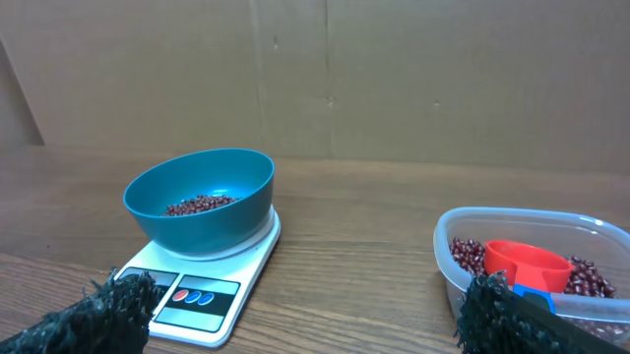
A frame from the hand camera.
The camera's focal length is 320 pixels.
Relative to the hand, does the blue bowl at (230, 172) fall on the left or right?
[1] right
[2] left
[2]
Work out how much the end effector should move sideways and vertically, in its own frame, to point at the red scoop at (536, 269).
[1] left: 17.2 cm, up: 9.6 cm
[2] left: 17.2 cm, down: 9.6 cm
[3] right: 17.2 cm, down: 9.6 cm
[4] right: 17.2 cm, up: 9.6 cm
[3]
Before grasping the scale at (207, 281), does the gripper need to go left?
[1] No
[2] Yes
[2]
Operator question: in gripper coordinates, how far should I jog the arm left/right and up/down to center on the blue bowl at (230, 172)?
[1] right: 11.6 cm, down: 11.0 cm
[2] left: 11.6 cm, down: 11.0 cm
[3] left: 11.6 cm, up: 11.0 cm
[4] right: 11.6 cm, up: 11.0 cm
[2]
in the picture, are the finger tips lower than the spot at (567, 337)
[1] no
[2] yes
[1]
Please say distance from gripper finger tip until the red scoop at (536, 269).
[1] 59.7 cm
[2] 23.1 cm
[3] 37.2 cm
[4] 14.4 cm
[2]
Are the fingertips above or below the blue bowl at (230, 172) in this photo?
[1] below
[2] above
[1]
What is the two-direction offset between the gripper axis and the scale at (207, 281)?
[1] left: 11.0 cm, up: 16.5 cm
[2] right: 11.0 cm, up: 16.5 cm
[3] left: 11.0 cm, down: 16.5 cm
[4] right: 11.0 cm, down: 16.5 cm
[3]
